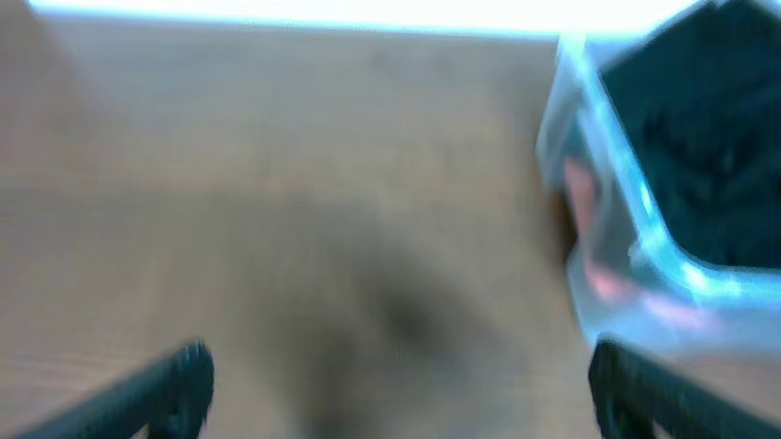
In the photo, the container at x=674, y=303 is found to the right of the gripper.
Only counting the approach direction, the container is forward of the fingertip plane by 11 cm.
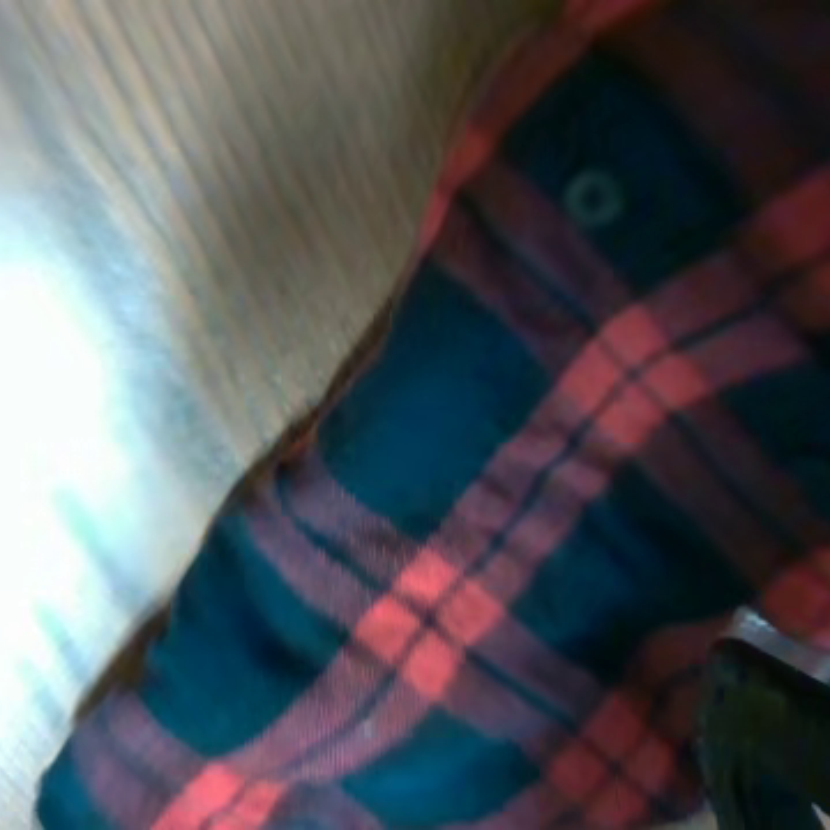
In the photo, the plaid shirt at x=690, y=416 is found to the right of the gripper.
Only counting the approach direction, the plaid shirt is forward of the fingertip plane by 9 cm.
